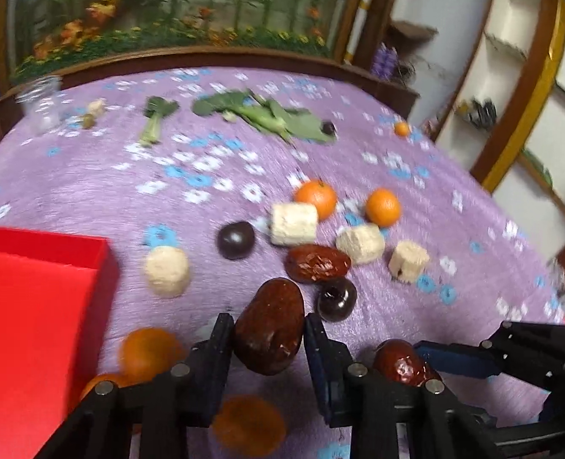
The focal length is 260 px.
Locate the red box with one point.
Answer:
(9, 332)

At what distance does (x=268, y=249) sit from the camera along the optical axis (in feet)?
0.62

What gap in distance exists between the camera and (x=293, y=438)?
0.10 metres

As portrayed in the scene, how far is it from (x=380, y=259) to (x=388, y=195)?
5.9 cm

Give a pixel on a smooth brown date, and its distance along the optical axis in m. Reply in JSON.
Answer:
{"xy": [270, 325], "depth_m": 0.101}

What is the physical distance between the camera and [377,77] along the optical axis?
4.186 feet

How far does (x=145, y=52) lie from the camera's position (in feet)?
2.76

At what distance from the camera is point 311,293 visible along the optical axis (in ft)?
0.56

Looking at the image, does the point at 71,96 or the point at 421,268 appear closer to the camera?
the point at 421,268

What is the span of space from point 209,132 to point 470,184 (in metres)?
0.45

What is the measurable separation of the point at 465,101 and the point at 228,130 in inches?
52.07

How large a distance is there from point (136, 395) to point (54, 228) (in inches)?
7.31

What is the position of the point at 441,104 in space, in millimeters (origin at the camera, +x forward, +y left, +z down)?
(1260, -992, -797)

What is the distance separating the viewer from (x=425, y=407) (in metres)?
0.05

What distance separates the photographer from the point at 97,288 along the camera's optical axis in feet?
0.38

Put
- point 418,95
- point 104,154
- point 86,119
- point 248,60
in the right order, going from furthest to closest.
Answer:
point 418,95 > point 248,60 > point 86,119 > point 104,154

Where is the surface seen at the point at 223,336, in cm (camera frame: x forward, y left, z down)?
(9.6, 2.4, 4.3)

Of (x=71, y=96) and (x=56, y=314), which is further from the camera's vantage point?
(x=71, y=96)

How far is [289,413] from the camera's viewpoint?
11.3 cm
